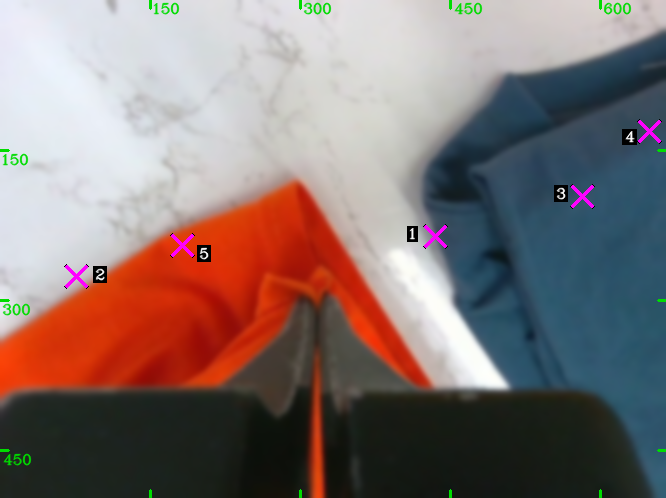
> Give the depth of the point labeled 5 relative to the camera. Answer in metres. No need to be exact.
0.19 m.
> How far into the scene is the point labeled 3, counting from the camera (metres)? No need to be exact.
0.16 m.
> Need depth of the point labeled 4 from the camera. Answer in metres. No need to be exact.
0.16 m.
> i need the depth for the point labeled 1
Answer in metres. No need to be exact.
0.19 m.
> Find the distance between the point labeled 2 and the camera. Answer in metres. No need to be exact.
0.20 m.
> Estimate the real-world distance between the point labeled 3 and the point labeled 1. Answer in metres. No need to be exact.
0.06 m.
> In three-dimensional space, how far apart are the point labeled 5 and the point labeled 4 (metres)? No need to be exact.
0.19 m.
